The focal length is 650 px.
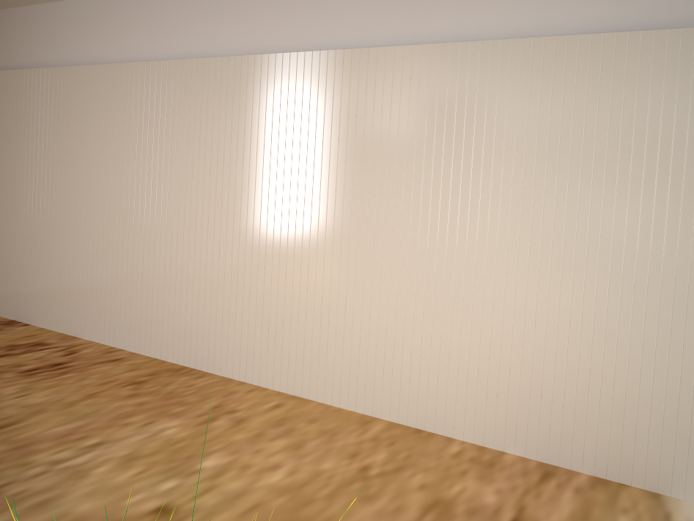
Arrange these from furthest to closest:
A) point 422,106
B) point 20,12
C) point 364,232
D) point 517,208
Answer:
point 20,12, point 364,232, point 422,106, point 517,208

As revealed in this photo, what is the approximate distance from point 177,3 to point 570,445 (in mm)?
3453

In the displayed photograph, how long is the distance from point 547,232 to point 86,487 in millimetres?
2209

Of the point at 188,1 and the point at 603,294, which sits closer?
the point at 603,294

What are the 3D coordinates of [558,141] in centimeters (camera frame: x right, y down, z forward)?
(96, -54, 290)

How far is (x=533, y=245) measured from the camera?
3002 millimetres

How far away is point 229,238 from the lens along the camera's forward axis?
3933mm

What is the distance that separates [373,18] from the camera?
3.40 meters

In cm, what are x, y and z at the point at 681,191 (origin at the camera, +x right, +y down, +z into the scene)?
(139, -28, 267)

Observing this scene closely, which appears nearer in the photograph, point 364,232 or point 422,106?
point 422,106

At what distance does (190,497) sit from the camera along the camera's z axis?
256 cm

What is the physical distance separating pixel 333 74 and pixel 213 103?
0.87m

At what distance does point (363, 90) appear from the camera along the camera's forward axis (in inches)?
133

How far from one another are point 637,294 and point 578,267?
10.3 inches

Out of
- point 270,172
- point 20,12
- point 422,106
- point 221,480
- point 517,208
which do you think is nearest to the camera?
point 221,480

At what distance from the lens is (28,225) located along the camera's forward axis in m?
4.94

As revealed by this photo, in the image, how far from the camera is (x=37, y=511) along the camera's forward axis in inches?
93.9

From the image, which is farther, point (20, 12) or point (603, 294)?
point (20, 12)

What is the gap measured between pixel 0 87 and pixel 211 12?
2.17 metres

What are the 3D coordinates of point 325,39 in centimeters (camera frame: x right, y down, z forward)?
(-12, -124, 356)

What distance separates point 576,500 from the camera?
107 inches

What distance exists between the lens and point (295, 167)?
3646 millimetres

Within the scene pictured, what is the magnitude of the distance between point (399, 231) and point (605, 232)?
1.00m
